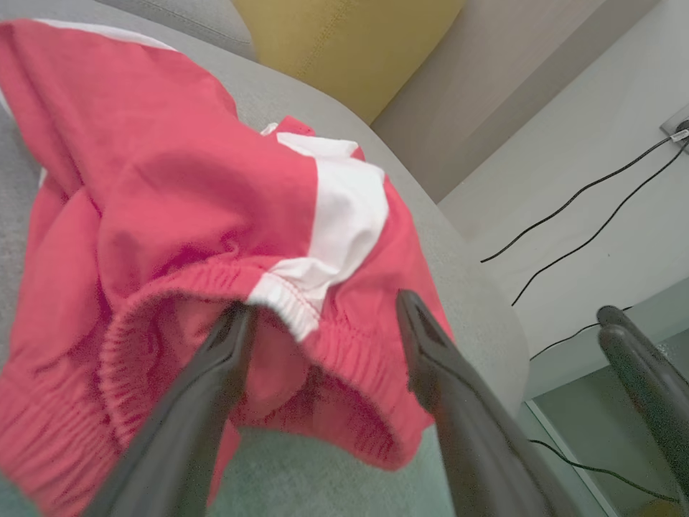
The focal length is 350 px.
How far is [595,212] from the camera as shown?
84.0cm

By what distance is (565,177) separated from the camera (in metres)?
0.860

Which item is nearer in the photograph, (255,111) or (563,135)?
(255,111)

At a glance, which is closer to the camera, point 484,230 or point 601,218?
point 601,218

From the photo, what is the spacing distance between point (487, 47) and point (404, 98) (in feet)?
0.596

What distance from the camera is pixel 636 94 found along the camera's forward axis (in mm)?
767

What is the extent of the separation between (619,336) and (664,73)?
0.927 m

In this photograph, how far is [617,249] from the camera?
818mm

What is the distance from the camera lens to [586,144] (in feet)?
2.727

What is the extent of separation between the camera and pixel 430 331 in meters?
0.088

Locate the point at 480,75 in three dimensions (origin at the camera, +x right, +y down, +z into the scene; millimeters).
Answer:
(269, -362, 718)

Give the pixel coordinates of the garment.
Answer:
(189, 194)

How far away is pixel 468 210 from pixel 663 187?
40.6 centimetres

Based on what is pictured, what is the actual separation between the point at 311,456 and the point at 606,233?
928 millimetres

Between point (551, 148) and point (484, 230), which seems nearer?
point (551, 148)

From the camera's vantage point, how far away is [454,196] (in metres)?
0.992

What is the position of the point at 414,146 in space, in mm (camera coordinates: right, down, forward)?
(156, -252, 807)

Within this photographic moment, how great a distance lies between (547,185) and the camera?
0.881 metres
